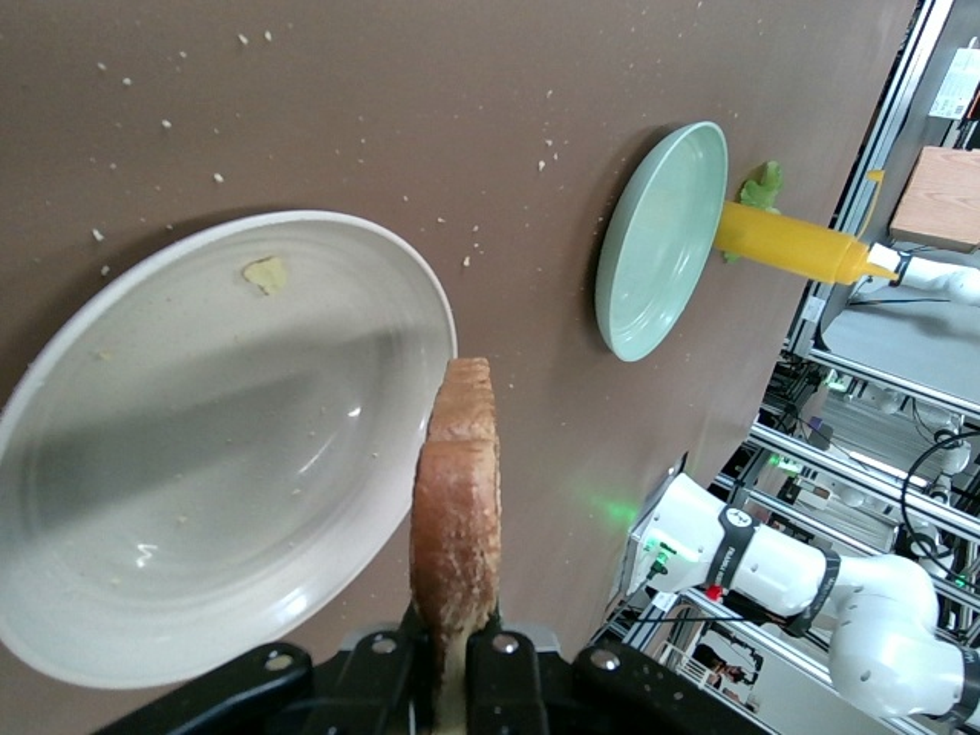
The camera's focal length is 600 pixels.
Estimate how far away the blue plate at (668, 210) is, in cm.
45.9
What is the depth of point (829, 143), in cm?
92.7
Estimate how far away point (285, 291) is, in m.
0.229
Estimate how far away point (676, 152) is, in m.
0.450
